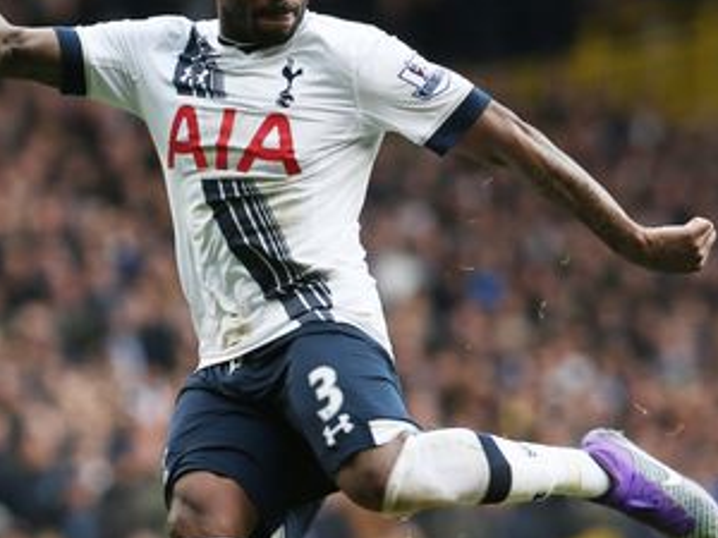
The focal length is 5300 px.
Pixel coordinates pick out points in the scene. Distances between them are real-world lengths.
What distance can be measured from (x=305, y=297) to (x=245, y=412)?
0.40 metres

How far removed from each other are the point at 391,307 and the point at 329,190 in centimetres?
3565

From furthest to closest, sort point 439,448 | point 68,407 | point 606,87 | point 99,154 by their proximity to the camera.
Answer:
point 606,87
point 99,154
point 68,407
point 439,448

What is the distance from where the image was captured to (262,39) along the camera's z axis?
1568 cm

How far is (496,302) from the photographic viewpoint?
53125 mm

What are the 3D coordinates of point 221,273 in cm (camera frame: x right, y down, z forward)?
(-41, 1, 1575)

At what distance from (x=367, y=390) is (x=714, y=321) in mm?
41301

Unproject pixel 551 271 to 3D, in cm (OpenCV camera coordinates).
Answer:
(199, 3, 5495)

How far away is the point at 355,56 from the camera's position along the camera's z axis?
15.7 m

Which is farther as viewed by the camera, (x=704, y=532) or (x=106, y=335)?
(x=106, y=335)

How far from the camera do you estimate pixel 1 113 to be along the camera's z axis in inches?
1962

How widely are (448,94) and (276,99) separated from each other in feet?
1.68

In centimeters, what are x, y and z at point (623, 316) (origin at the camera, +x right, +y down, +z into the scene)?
(270, 49, 5427)

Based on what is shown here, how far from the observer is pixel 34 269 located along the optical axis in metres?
46.5

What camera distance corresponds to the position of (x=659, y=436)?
51.1m

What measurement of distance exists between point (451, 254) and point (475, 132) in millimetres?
37622

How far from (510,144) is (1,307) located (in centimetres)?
3044

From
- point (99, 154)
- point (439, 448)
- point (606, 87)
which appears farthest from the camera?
point (606, 87)

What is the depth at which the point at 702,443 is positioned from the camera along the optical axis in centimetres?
5101

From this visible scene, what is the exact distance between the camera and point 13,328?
4520 centimetres

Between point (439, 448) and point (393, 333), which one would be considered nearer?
point (439, 448)

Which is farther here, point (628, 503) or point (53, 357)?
point (53, 357)

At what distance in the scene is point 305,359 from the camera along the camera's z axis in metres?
15.2
